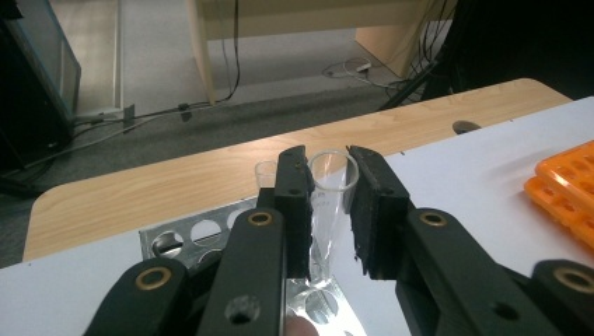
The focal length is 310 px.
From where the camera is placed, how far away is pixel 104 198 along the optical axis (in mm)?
322

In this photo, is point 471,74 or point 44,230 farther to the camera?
point 471,74

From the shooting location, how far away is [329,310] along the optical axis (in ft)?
0.546

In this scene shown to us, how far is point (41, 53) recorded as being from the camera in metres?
1.165

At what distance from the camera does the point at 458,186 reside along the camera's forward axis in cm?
33.9

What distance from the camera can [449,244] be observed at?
0.064 metres

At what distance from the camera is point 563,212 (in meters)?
0.297

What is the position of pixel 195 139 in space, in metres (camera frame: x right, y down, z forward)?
(-0.459, -0.130, 1.375)

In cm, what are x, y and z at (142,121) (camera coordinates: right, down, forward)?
(-73.7, -22.4, 144.2)

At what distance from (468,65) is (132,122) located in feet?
5.187

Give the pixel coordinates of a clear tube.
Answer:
(331, 184)

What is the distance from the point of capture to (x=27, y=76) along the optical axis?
3.459ft

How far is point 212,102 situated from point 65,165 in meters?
0.687

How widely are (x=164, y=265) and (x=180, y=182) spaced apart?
11.86 inches

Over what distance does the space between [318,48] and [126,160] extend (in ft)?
4.751

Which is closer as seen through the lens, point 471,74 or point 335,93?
point 471,74

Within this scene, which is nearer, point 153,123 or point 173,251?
point 173,251

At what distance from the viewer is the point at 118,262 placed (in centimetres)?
25.3
